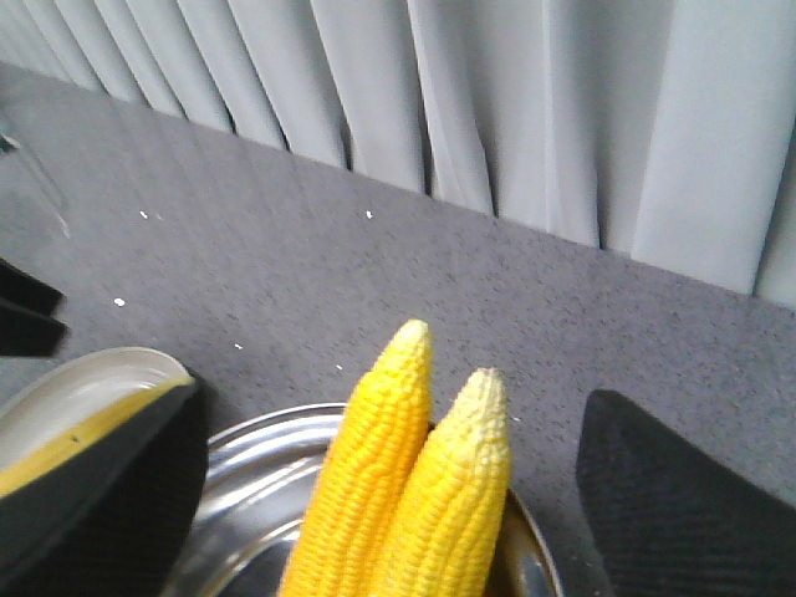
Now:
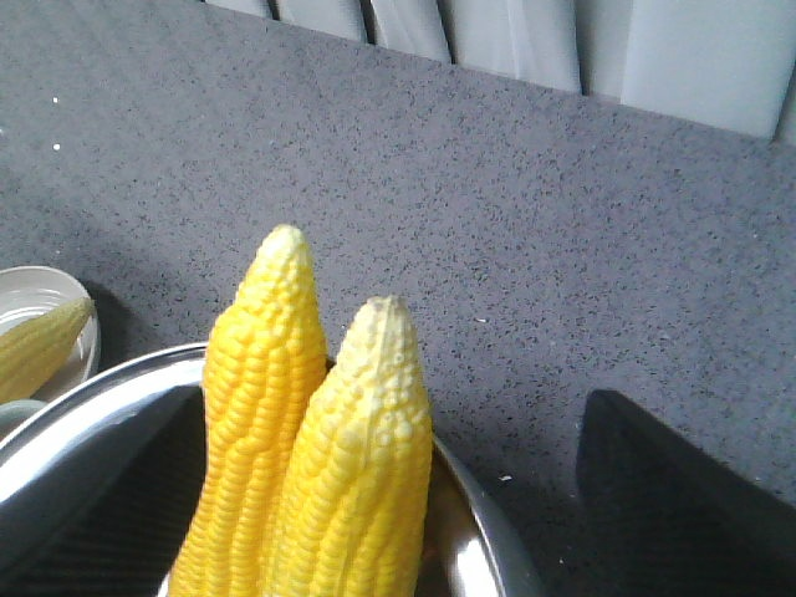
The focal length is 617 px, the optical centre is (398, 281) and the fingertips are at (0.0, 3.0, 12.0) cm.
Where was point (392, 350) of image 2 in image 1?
[493, 401]
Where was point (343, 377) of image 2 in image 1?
[459, 417]
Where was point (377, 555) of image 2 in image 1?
[470, 547]
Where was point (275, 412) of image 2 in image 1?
[398, 446]
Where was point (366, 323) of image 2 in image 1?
[478, 382]
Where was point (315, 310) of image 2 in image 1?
[428, 379]
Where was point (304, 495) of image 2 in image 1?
[424, 499]
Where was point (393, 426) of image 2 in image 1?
[490, 453]
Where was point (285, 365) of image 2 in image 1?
[409, 413]
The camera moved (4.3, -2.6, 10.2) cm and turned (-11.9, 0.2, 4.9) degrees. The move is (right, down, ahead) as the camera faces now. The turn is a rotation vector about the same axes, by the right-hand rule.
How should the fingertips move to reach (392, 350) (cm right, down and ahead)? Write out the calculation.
Match in image 1: (493, 401)
Lens distortion: small
Corrected for the turn = (493, 401) rotated by (11.9, -0.2, -4.9) degrees = (493, 263)
Disparity in x = 493 - 392 = 101 px
Pixels from centre = 493 - 398 = 95 px
Depth = (focal length * move right - pixels from centre * move ahead) / disparity = (617 * 4.3 - 95 * 10.2) / 101 = (2653.1 - 969) / 101 = 1684.1 / 101 = 16.7 cm
Right of the camera = (x - centre x) * depth / focal length = (392 - 398) * 16.7 / 617 = -0.2 cm
Down from the camera = (y - centre y) * depth / focal length = (350 - 281) * 16.7 / 617 = 1.9 cm
Offset = (right, down, depth) - fingertips = (-0.2, 1.9, 16.7) - (0.0, 3.0, 12.0) = (-0.2, -1.1, 4.7) cm
If I closed now, would that point be between the fingertips? no
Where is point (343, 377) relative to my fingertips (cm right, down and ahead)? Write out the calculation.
Match in image 1: (459, 417)
Lens distortion: small
Corrected for the turn = (459, 417) rotated by (11.9, -0.2, -4.9) degrees = (461, 281)
Disparity in x = 461 - 343 = 118 px
Pixels from centre = 461 - 398 = 63 px
Depth = (focal length * move right - pixels from centre * move ahead) / disparity = (617 * 4.3 - 63 * 10.2) / 118 = (2653.1 - 642.6) / 118 = 2010.5 / 118 = 17.0 cm
Right of the camera = (x - centre x) * depth / focal length = (343 - 398) * 17.0 / 617 = -1.5 cm
Down from the camera = (y - centre y) * depth / focal length = (377 - 281) * 17.0 / 617 = 2.6 cm
Offset = (right, down, depth) - fingertips = (-1.5, 2.6, 17.0) - (0.0, 3.0, 12.0) = (-1.5, -0.4, 5.0) cm
If I closed now, would that point be between the fingertips? no
